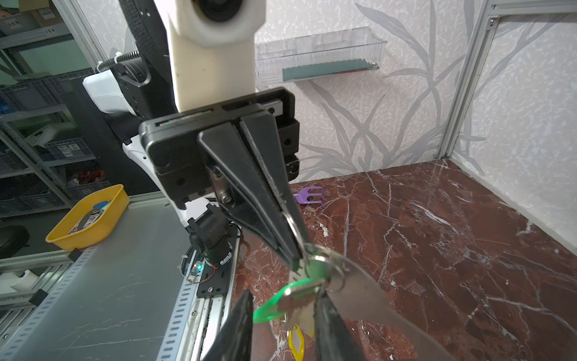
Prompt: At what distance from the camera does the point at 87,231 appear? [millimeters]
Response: Around 612 mm.

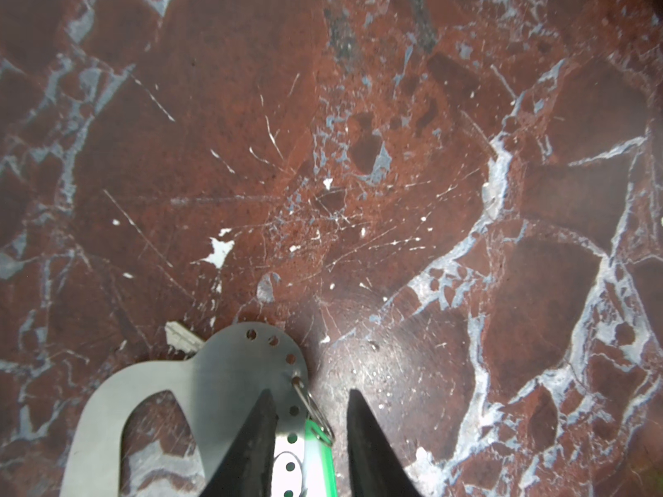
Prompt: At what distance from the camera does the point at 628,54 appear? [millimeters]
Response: Around 169 mm.

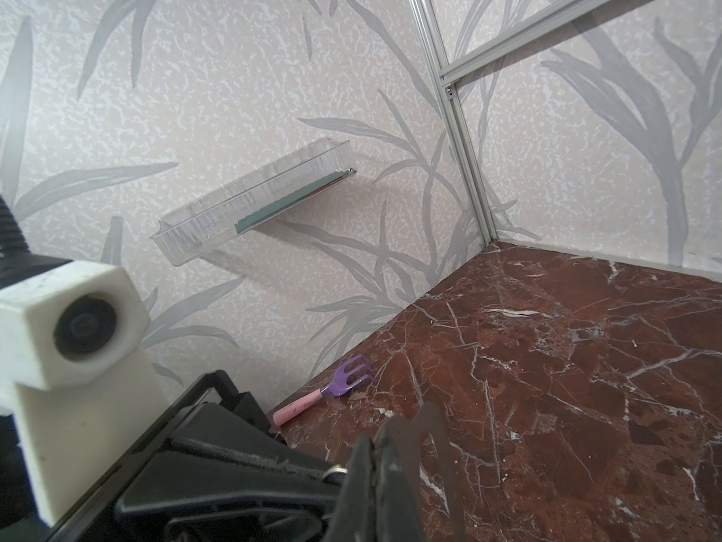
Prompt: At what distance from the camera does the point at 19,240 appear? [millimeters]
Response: Around 126 mm.

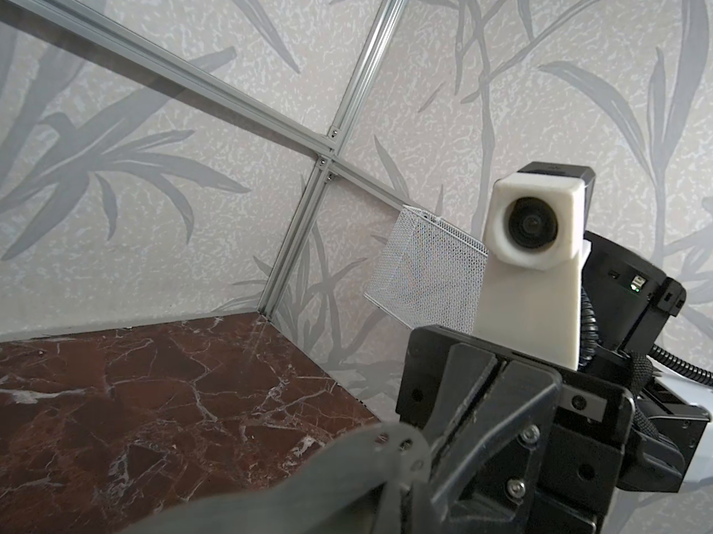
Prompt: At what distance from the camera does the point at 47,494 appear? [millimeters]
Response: Around 395 mm.

